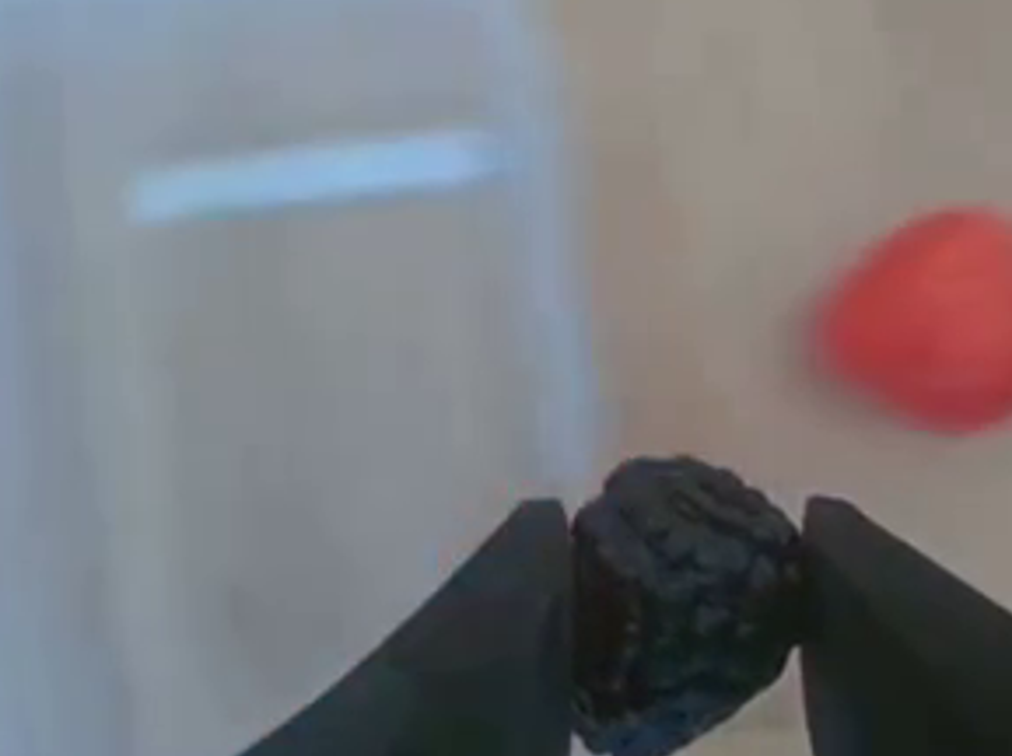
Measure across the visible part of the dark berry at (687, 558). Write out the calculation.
True size ≈ 2.4 cm
Edges: (686, 459), (691, 739)
Size in pixels = √((691 − 686)² + (739 − 459)²) = 280 px
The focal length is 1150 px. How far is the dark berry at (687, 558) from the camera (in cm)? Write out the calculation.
Distance = focal length × true size ÷ size in pixels = 1150 × 2.4 ÷ 280 = 9.9 cm
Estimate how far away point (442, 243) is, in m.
0.240
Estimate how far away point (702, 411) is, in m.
0.235
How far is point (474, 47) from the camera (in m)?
0.241
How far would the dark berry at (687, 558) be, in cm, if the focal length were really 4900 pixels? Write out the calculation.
Distance = focal length × true size ÷ size in pixels = 4900 × 2.4 ÷ 280 = 42.0 cm
